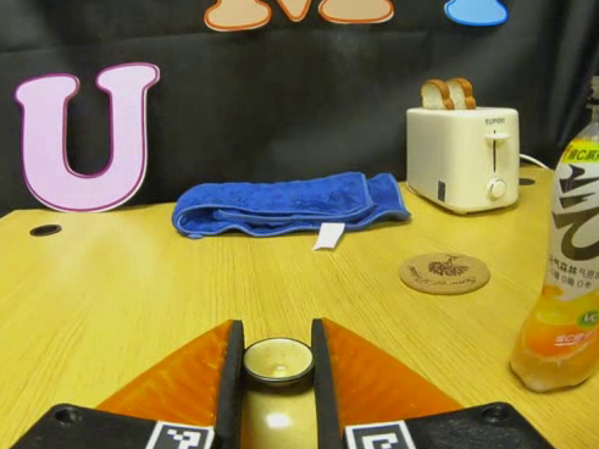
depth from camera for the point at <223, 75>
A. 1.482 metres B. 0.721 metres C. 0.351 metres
B
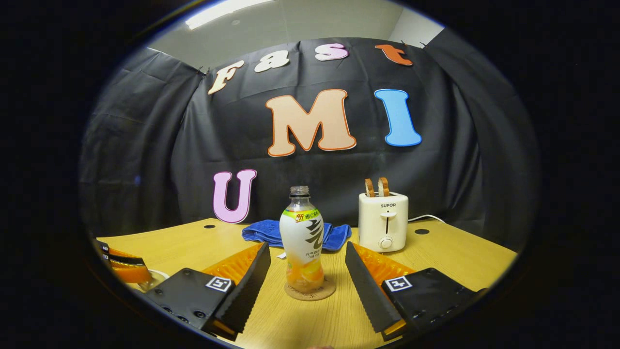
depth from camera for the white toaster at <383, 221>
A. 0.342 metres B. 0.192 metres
A
